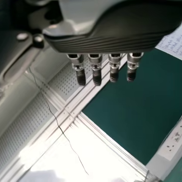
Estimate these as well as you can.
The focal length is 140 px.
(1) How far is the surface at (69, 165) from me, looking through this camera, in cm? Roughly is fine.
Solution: 71 cm
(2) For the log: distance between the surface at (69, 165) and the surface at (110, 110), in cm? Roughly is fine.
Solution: 38 cm
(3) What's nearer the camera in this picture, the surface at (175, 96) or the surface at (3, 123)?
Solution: The surface at (175, 96)
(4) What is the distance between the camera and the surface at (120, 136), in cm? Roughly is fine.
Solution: 70 cm
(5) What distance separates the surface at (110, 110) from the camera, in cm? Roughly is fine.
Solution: 78 cm
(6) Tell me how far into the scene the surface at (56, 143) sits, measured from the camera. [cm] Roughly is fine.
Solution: 79 cm
